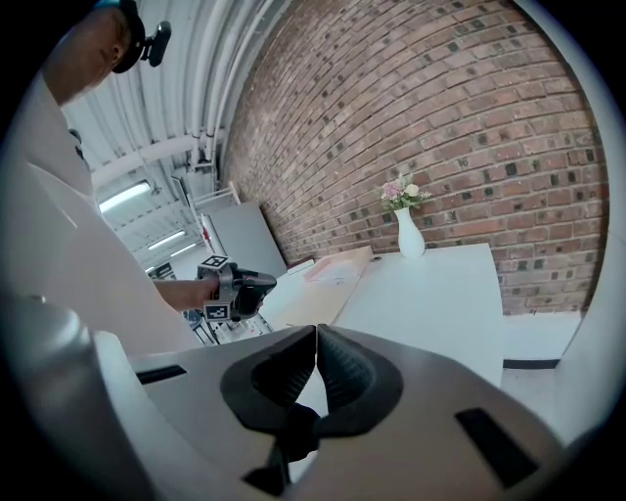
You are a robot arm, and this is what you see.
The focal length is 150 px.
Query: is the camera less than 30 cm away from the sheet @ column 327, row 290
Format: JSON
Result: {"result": false}
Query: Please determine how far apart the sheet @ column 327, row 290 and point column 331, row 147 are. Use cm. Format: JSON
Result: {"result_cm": 80.8}
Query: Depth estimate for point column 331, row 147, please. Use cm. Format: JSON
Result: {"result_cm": 77.7}
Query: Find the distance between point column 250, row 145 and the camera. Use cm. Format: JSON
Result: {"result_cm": 139.9}
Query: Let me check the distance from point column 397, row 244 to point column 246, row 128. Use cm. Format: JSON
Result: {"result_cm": 190.6}
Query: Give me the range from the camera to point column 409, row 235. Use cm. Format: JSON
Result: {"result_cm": 57.5}
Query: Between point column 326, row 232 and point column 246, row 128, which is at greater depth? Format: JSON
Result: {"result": "point column 246, row 128"}
